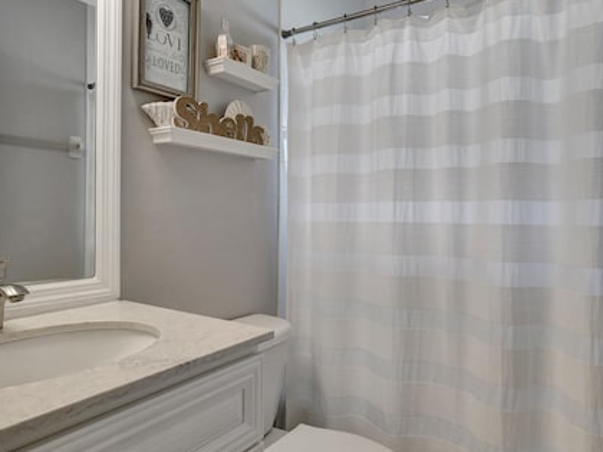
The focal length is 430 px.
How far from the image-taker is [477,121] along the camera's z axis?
1.43 m

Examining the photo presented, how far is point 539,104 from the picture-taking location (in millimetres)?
1332

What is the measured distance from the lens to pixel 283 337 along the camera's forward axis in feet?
5.02

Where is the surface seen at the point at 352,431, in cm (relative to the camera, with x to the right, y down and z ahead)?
(21, 83, 174)

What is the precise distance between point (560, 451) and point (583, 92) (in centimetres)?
111

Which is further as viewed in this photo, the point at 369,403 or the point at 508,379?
the point at 369,403

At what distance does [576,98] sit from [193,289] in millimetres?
1371

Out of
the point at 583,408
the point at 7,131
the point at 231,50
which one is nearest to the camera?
the point at 7,131

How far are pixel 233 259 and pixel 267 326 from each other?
29 cm

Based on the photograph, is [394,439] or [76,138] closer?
[76,138]

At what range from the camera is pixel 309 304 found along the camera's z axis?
5.99 feet

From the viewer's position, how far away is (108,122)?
3.98 ft

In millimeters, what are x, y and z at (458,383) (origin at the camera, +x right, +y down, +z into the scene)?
(567, 565, 1516)

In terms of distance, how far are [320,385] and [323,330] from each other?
237mm

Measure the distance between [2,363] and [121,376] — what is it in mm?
416

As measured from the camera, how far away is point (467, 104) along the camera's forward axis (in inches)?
57.6

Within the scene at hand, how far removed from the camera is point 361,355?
67.9 inches

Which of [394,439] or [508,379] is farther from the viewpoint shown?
[394,439]

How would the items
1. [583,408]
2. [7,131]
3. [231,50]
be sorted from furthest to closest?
[231,50] → [583,408] → [7,131]

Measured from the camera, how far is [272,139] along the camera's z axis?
186cm

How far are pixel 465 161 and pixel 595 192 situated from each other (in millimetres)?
408

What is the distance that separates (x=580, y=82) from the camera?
1227 millimetres

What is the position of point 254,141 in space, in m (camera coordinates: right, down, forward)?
(-0.17, -0.33, 1.63)
